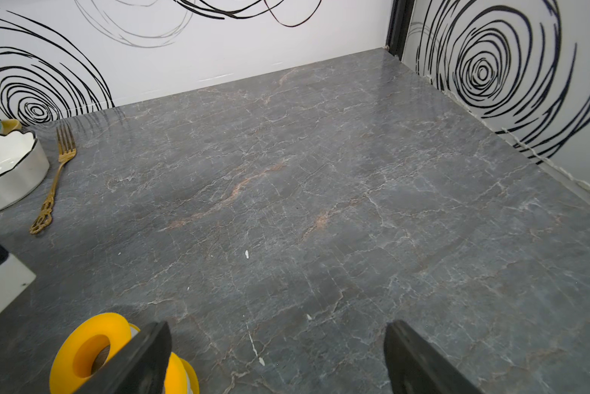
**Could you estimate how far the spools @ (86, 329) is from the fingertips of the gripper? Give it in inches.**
approximately 7.8 inches

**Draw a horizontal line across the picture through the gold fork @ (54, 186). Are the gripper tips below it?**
yes

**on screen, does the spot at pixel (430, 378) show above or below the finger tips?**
below

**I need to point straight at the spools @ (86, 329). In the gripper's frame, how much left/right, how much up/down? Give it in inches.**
6.1 inches left, 3.9 inches down

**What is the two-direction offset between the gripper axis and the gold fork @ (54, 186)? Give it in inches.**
12.6 inches left, 2.9 inches down

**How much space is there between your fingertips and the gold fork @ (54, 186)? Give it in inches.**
approximately 16.5 inches

